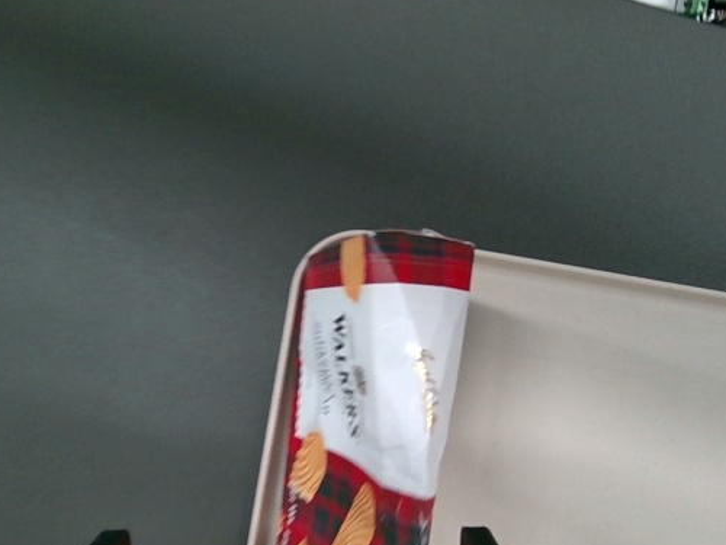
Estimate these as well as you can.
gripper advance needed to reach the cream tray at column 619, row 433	13.2 centimeters.
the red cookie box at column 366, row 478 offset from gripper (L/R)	Right 2.5 centimeters.
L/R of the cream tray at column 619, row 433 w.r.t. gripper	Right.
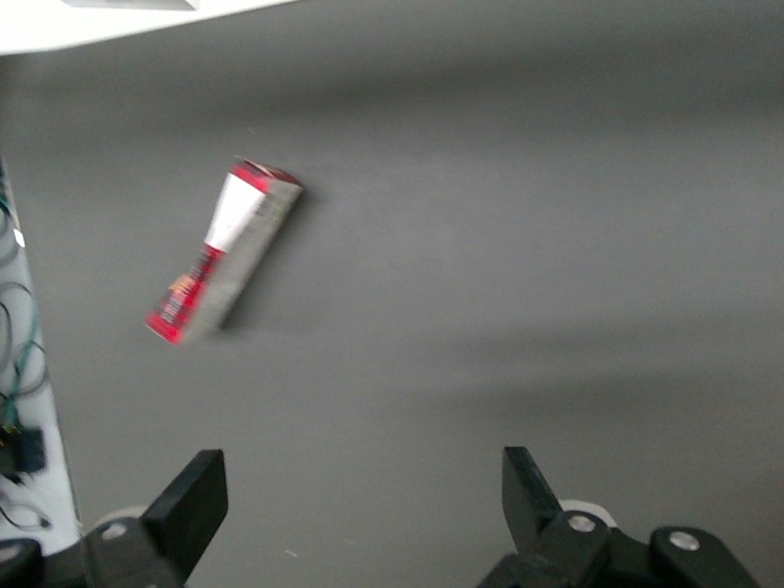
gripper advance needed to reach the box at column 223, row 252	34.1 centimeters.
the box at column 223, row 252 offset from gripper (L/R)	Left 16.4 centimeters.
